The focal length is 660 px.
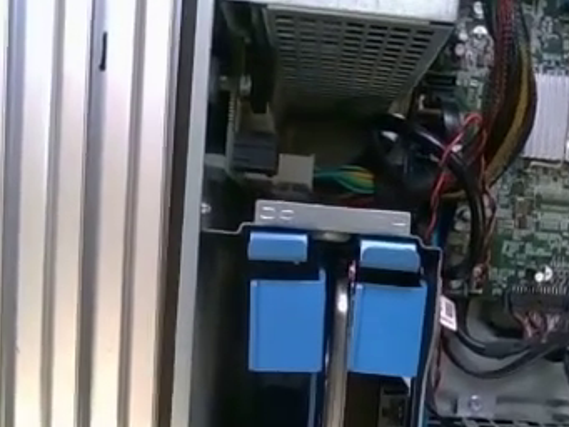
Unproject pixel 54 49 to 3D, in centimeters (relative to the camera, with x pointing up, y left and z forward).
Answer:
(7.9, 11.1, 34.8)

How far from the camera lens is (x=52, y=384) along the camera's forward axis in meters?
0.337

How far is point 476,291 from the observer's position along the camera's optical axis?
0.314 meters

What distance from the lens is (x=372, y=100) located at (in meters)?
0.281

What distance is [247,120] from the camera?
21.3 cm

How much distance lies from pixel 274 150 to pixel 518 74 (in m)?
0.109

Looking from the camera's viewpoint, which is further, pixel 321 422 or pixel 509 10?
pixel 509 10

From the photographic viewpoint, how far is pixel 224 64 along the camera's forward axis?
20.1 centimetres

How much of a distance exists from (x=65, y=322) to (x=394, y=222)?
0.214 m

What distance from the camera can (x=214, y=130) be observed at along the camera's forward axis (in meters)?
0.198

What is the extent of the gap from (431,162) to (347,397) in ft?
0.402

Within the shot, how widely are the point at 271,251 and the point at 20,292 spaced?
20.4 cm

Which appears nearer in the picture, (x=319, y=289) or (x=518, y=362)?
(x=319, y=289)

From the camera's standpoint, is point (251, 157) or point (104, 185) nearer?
point (251, 157)

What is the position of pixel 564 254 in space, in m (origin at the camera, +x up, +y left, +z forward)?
(-0.020, -0.140, 0.319)

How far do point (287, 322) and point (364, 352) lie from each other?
0.077 feet

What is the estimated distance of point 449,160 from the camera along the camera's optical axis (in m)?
0.246

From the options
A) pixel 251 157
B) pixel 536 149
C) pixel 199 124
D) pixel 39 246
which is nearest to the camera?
pixel 199 124

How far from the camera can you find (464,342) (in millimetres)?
317

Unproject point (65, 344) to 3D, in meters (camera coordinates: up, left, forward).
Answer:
(-0.066, 0.109, 0.339)

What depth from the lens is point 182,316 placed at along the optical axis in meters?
0.174

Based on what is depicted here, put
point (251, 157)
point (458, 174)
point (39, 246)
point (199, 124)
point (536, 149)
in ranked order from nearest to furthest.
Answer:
point (199, 124) < point (251, 157) < point (458, 174) < point (536, 149) < point (39, 246)
